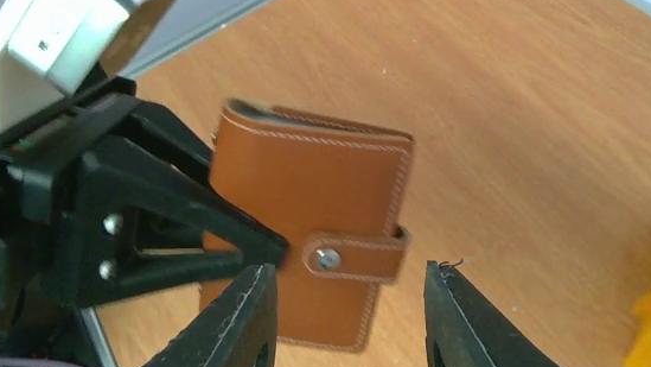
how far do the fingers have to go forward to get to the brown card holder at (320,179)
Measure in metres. 0.076 m
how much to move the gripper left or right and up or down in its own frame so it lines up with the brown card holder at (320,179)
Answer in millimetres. left by 11 mm, down by 22 mm
